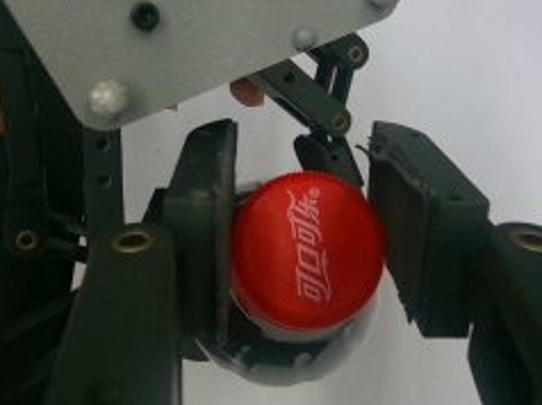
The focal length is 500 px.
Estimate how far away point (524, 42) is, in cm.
33.2
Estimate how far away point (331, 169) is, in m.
0.16
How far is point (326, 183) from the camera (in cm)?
8.9
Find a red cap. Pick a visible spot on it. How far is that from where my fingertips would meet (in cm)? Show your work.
Where the fingertips would meet: pixel (297, 162), depth ~ 11.2 cm
Red cap: pixel (308, 233), depth ~ 8.7 cm
Ahead = object depth - fingertip depth = 8.7 - 11.2 = -2.5 cm
Right of the fingertips ~ 0.0 cm
Down from the fingertips ~ 1.1 cm
Straight-line distance = sqrt(ahead**2 + right**2 + down**2) = sqrt((-2.5)**2 + 0.0**2 + 1.1**2) = 2.7 cm
